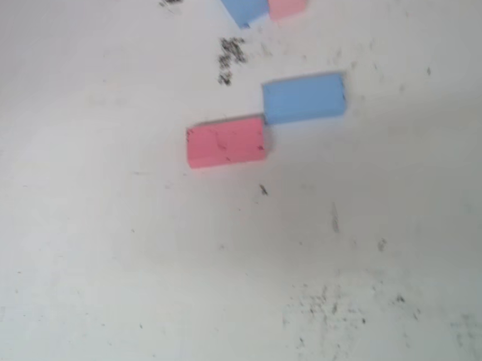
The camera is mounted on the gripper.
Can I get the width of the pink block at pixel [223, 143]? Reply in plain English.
In reality, the pink block at pixel [223, 143] is 3.2 cm wide.

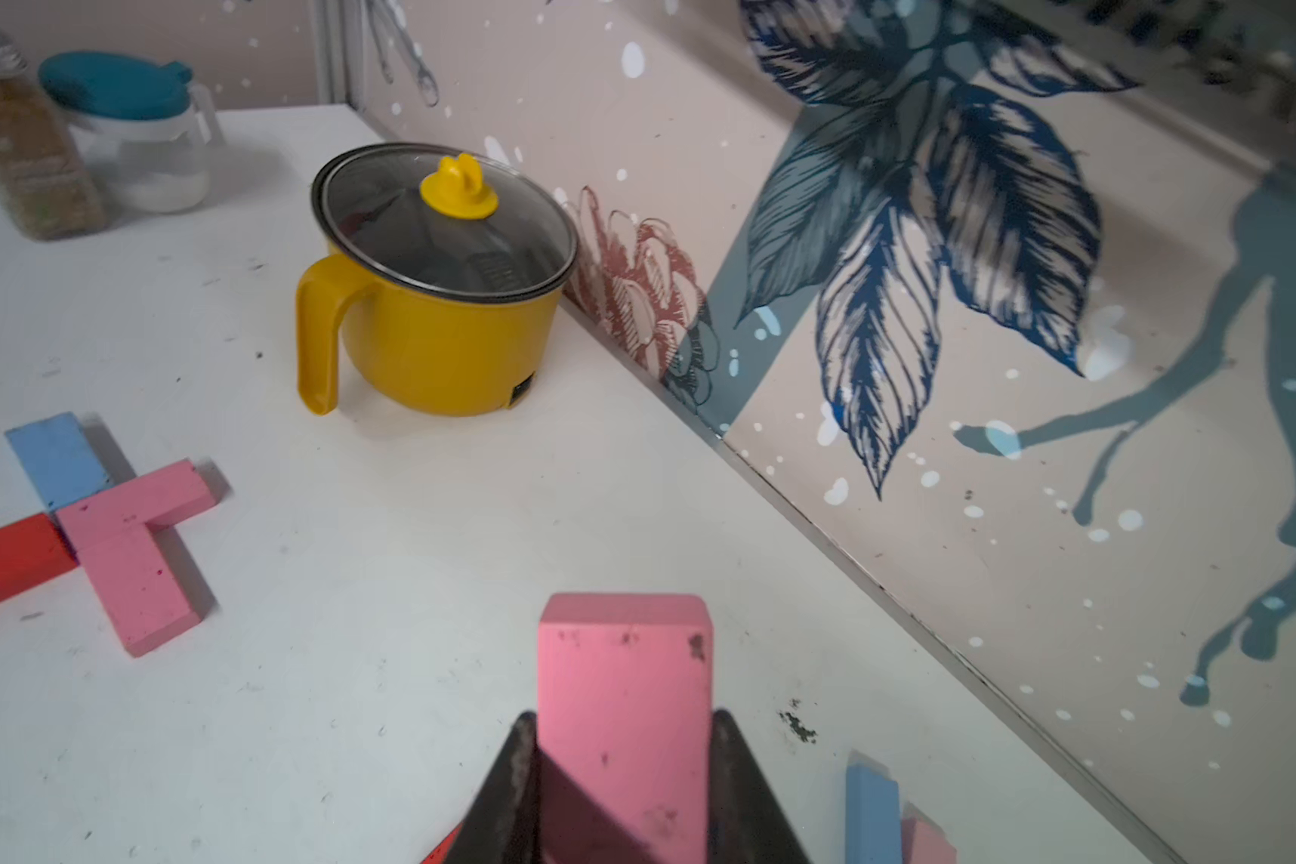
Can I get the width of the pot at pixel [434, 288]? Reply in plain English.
In reality, the pot at pixel [434, 288] is 15.5 cm wide.

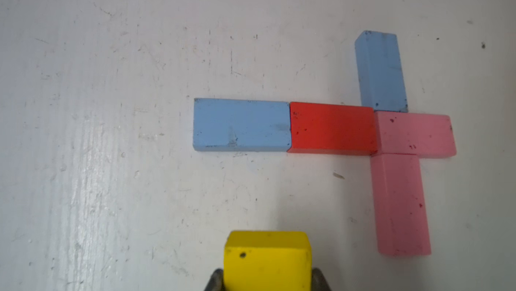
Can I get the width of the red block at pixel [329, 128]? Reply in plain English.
In reality, the red block at pixel [329, 128] is 3.1 cm wide.

